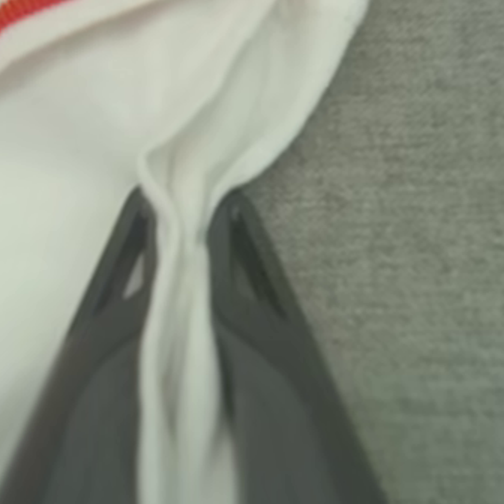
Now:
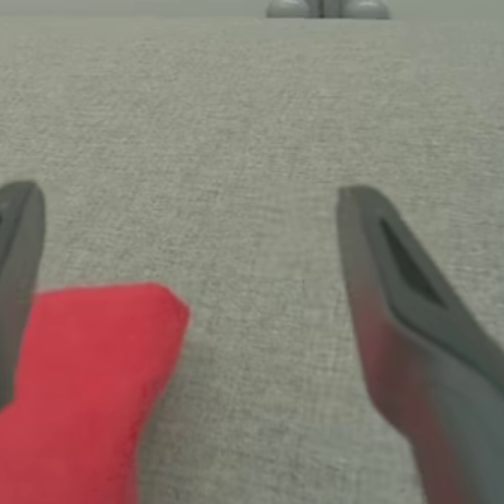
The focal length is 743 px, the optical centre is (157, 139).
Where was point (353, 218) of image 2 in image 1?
moved
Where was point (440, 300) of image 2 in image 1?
on the gripper
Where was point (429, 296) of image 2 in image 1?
on the gripper
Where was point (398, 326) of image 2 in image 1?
on the gripper
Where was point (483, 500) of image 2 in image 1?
on the gripper
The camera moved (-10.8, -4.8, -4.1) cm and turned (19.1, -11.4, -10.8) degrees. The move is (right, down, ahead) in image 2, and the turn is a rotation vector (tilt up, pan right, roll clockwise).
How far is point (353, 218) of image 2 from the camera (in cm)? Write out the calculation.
In image 1: it moved, so can't triangulate
Estimated depth ≈ 10.1 cm
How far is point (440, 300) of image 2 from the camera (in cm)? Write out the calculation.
In image 1: it moves with the camera, so can't triangulate
Estimated depth ≈ 8.6 cm
